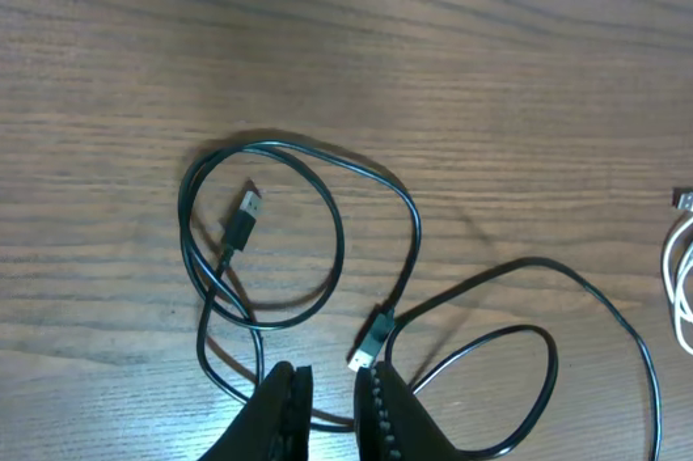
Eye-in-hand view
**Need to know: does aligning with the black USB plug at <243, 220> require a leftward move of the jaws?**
yep

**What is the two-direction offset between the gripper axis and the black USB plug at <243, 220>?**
left 52mm, down 27mm

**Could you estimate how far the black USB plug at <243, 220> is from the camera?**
244mm

